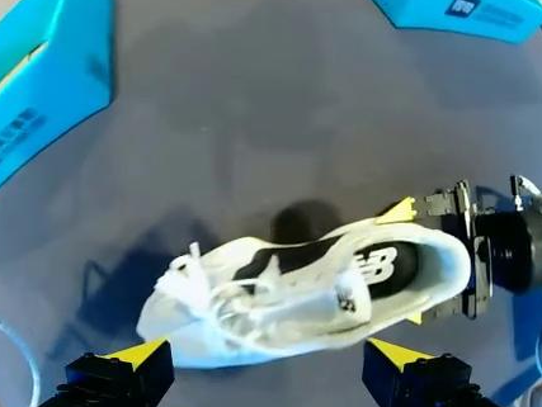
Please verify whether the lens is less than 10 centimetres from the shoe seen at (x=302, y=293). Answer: No.
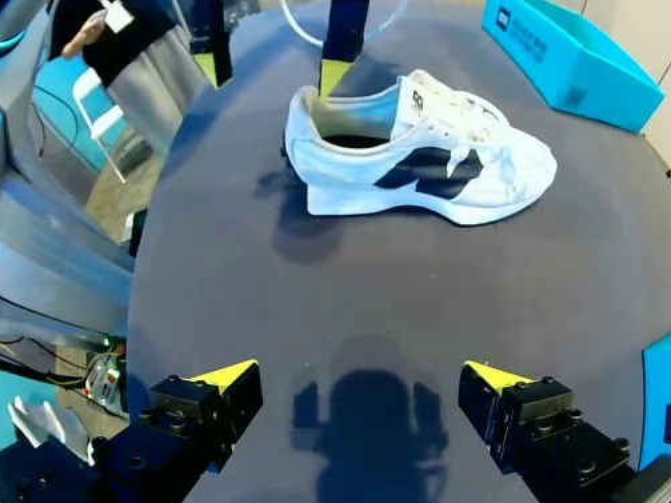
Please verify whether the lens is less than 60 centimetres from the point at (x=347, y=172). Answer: Yes.
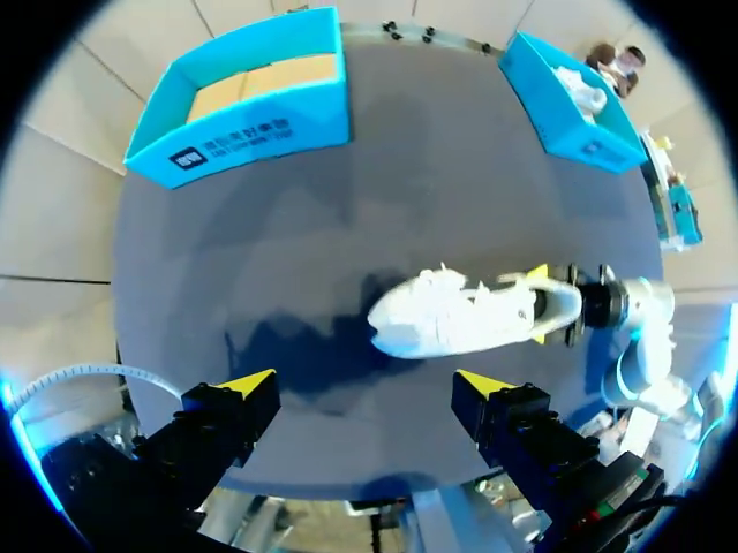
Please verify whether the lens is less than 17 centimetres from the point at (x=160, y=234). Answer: No.
